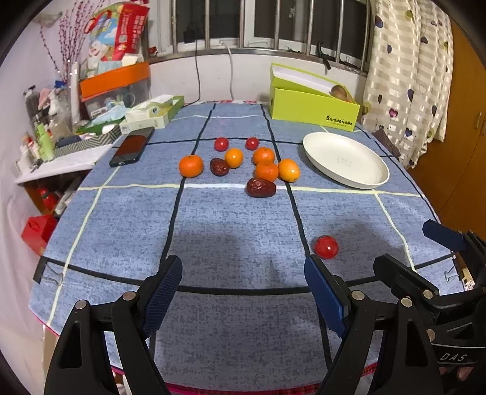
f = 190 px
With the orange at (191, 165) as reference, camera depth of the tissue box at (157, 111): farther.
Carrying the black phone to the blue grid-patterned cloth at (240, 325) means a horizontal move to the right in the frame.
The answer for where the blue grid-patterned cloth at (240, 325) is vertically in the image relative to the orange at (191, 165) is down.
